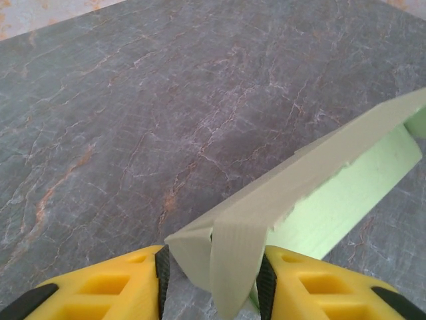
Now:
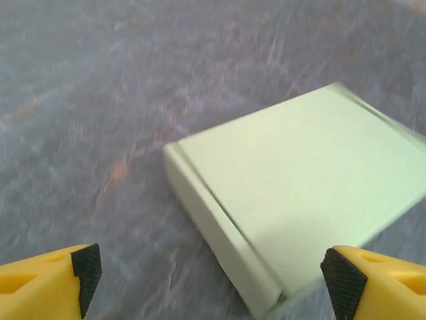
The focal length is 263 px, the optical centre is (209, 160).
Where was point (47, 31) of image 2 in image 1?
[80, 79]
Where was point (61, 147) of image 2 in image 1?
[121, 186]
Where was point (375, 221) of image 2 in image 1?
moved
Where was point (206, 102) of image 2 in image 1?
[225, 131]
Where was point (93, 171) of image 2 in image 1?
[150, 203]
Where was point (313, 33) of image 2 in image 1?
[306, 48]
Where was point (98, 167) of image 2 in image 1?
[154, 200]
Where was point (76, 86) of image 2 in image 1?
[118, 130]
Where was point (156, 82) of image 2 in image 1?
[182, 117]
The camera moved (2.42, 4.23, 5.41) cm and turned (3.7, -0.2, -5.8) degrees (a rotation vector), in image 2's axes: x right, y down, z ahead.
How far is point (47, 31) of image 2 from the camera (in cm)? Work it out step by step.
Match in image 1: (80, 79)
Lens distortion: small
Without the rotation = (80, 79) rotated by (-3.7, 0.2, 5.8) degrees = (91, 85)
Shift in y = 85 - 31 = 54 px
Pixels from centre = 85 - 160 = -75 px
Depth = (focal length × move down - pixels from centre × move ahead) / shift = (263 × 4.23 - (-75) × 5.41) / 54 = (1112.49 - (-405.75)) / 54 = 1518.24 / 54 = 28.1 cm
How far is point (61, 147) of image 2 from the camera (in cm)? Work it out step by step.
Match in image 1: (121, 186)
Lens distortion: small
Without the rotation = (121, 186) rotated by (-3.7, 0.2, 5.8) degrees = (118, 194)
Shift in x = 118 - 61 = 57 px
Pixels from centre = 118 - 209 = -91 px
Depth = (focal length × move right - pixels from centre × move ahead) / shift = (263 × 2.42 - (-91) × 5.41) / 57 = (636.46 - (-492.31)) / 57 = 1128.77 / 57 = 19.8 cm
